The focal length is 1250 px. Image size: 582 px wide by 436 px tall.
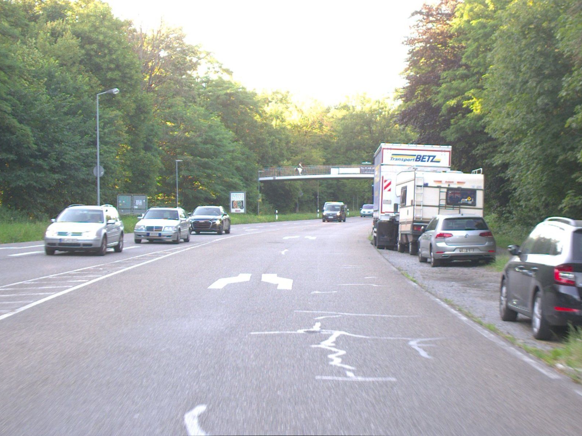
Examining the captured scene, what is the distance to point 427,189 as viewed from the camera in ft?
130

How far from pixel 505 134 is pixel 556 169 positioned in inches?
191

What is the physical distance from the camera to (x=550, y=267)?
14.5 meters

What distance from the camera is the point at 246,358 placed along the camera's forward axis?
12406 mm

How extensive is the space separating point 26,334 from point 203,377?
13.7ft

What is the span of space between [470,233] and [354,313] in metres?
16.2

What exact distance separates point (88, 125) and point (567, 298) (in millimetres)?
67369

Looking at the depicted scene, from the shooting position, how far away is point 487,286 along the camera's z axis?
2578 centimetres

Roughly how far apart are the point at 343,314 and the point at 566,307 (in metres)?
4.12

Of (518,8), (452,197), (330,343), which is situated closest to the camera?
(330,343)

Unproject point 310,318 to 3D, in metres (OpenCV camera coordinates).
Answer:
(0.26, 1.36, 16.86)

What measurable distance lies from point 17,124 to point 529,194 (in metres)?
27.8

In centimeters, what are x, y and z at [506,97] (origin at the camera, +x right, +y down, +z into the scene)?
(778, -432, 4513)

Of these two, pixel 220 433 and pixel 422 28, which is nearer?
pixel 220 433

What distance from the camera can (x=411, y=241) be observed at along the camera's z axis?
42300 mm

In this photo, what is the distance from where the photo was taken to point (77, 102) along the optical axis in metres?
71.4

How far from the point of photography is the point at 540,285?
14.2 metres

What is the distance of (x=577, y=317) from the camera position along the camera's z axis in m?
13.9

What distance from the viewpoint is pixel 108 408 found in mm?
9327

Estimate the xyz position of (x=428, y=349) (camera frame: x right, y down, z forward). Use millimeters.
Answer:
(1479, 1407, 13396)

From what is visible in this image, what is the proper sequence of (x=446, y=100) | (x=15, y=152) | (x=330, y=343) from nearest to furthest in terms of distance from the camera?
1. (x=330, y=343)
2. (x=446, y=100)
3. (x=15, y=152)

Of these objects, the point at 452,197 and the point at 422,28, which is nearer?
the point at 452,197

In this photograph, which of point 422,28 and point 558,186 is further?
point 422,28
